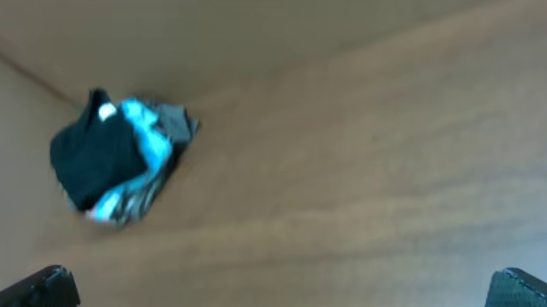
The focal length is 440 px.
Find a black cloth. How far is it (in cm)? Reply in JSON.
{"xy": [97, 159], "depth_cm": 84.6}
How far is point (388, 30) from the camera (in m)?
0.845
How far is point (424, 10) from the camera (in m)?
0.797
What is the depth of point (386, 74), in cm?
78.9
